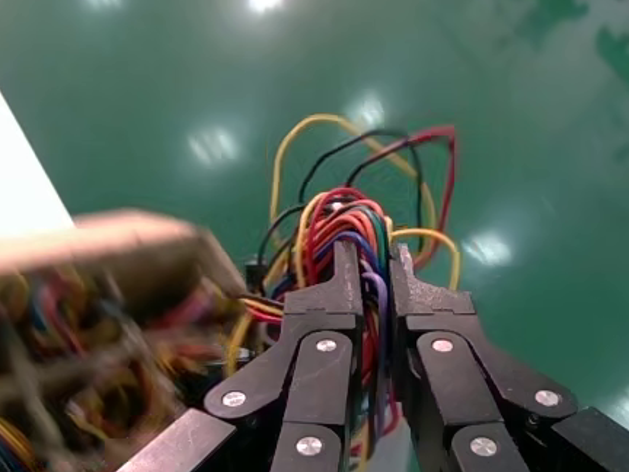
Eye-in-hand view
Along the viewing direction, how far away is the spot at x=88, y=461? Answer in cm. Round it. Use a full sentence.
The camera is separated from the spot at x=88, y=461 by 44 centimetres.
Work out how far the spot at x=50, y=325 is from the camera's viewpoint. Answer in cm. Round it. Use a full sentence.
The depth of the spot at x=50, y=325 is 47 centimetres.
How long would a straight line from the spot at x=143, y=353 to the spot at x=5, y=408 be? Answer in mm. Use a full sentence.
distance from the spot at x=143, y=353 to the spot at x=5, y=408 is roughly 107 millimetres
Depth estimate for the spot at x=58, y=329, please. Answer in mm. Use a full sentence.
Measured from the camera, the spot at x=58, y=329 is 472 millimetres away.
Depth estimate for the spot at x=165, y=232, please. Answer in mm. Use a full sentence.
The spot at x=165, y=232 sits 565 millimetres from the camera.
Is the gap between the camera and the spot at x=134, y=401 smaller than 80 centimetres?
Yes.
